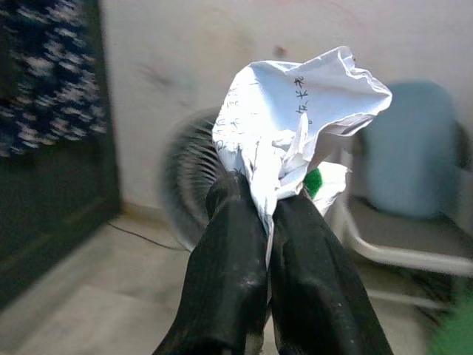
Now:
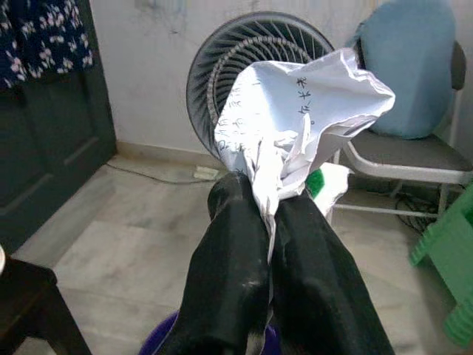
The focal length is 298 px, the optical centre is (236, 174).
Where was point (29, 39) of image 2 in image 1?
[42, 110]
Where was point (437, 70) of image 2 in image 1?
[440, 150]
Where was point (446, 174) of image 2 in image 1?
[456, 264]
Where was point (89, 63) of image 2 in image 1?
[99, 131]
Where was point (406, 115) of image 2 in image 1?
[411, 193]
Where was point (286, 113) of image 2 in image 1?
moved
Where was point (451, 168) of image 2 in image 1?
[462, 257]
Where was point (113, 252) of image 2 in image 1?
[96, 324]
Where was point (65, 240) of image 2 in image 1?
[50, 307]
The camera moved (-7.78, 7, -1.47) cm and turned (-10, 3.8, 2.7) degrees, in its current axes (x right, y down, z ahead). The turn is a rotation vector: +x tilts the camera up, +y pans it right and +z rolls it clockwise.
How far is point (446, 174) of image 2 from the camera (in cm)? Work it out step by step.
In image 1: (456, 264)
Lens distortion: small
With the camera's turn undone = (456, 264) rotated by (10, -3.8, -2.7) degrees = (423, 198)
Parallax in y = 198 − 174 = 24 px
Pixels from centre = 198 − 174 = 24 px
Depth = (focal length × move down − pixels from centre × move ahead) / parallax = (298 × 7 − 24 × (-1.47)) / 24 = (2086 − (-35.28)) / 24 = 2121.28 / 24 = 88.4 cm
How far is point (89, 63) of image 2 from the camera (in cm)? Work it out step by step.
In image 1: (99, 131)
Lens distortion: small
With the camera's turn undone = (99, 131) rotated by (10, -3.8, -2.7) degrees = (65, 81)
Parallax in x = 65 − 89 = -24 px
Pixels from centre = 65 − 236 = -171 px
Depth = (focal length × move right − pixels from centre × move ahead) / parallax = (298 × (-7.78) − (-171) × (-1.47)) / (-24) = (-2318.44 − 251.37) / (-24) = -2569.81 / (-24) = 107.1 cm
